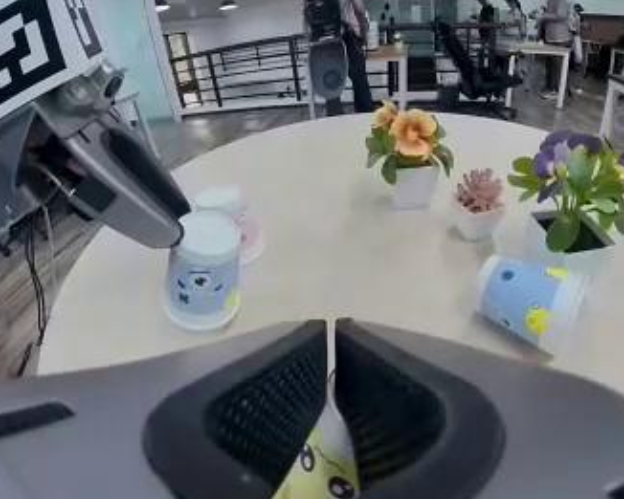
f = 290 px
(1) Is the spot at (471, 108) more than 400 centimeters from where the picture was taken? Answer yes or no.
Solution: No.
(2) Looking at this photo, is the blue cup at (529, 299) farther from the camera than the spot at (502, 109)? Answer yes or no.
Solution: No.
(3) Which lies at a shorter distance from the camera: the upturned white-and-blue cup at (207, 270) or the spot at (228, 153)? Answer in a sentence.
Solution: The upturned white-and-blue cup at (207, 270) is nearer.
(4) Estimate the true distance between the spot at (536, 241) and the spot at (265, 44). Answer in cm. No need to be exact. Answer in a sentence.
Solution: That's roughly 426 centimeters.
